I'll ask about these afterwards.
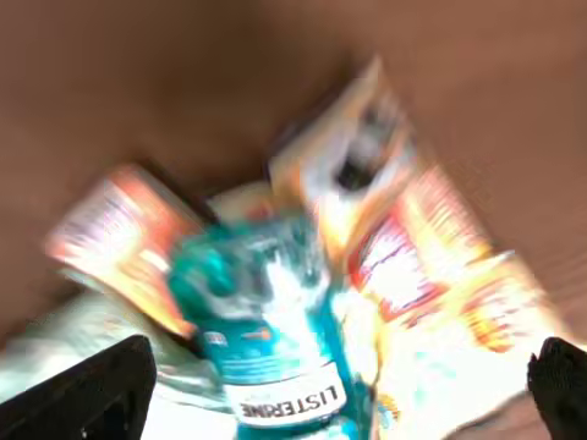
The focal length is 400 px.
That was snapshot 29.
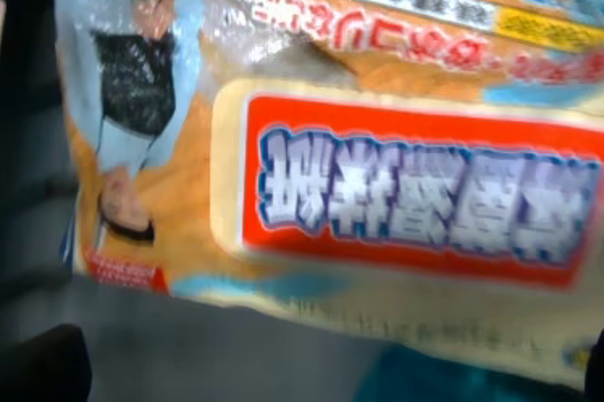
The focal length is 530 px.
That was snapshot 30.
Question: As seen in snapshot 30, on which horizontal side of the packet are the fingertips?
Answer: left

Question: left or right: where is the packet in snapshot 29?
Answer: left

